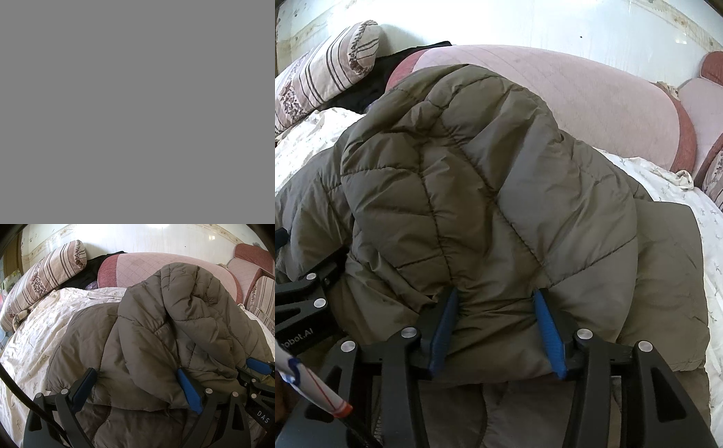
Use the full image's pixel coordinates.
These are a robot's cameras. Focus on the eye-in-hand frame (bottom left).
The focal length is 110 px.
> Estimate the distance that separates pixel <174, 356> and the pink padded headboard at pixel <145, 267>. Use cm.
37.9 centimetres
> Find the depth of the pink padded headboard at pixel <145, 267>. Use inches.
13.6 inches
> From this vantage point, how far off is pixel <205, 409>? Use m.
0.046 metres
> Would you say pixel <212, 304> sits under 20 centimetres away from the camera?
yes
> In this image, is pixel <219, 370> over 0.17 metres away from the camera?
no
